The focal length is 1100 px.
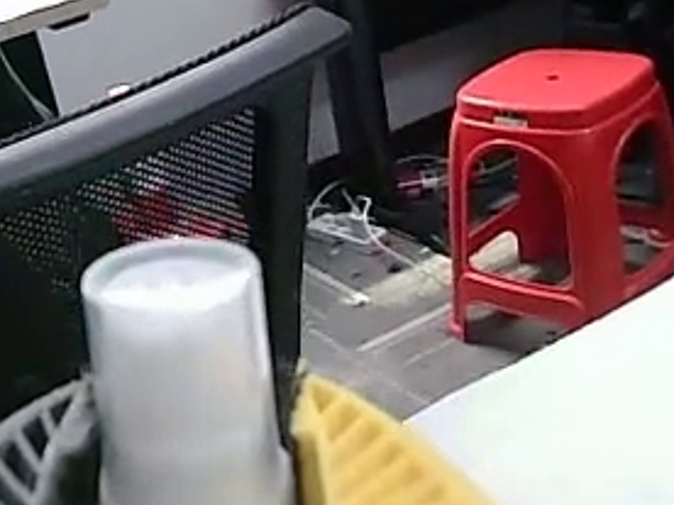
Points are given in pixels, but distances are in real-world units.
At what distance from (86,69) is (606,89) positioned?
116.1 cm

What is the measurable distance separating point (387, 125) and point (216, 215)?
1849 millimetres

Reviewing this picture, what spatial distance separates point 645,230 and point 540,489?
1536mm

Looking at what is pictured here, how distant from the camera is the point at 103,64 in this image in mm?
2377

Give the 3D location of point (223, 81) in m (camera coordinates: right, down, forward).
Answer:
(-0.052, -0.079, 0.501)

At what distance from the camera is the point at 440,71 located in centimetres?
247.0

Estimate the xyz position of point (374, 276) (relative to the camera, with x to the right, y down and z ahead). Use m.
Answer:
(0.073, 0.047, 2.178)

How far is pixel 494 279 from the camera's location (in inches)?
73.68

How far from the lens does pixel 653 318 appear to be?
57.9 cm

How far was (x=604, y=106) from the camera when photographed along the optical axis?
5.521ft

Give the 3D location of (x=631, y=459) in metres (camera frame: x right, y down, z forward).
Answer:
(0.123, 0.087, 0.491)

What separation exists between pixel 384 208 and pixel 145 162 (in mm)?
1972

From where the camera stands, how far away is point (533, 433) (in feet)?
1.689

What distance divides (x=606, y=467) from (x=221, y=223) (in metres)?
0.209

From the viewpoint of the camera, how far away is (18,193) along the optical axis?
46.6 centimetres

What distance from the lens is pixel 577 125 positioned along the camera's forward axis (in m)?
1.670

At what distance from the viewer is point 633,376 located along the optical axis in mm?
542

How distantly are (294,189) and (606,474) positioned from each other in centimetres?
19.9
